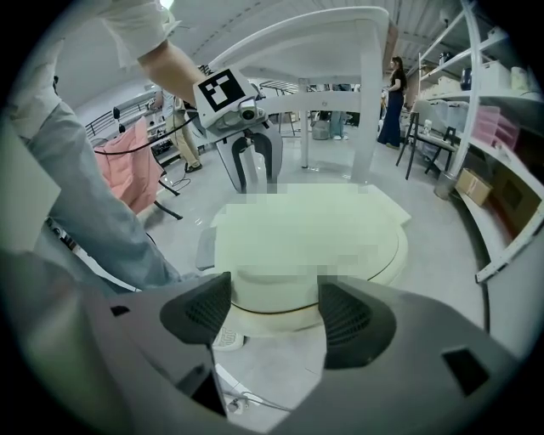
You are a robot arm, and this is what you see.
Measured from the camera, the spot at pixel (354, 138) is 210.7 cm away.
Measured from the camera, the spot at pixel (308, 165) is 123.4 cm away.
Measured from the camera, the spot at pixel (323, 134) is 198.4 cm away.
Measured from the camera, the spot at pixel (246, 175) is 65.6 cm away.
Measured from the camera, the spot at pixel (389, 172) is 103.2 cm away.
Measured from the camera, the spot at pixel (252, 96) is 15.1 cm away.
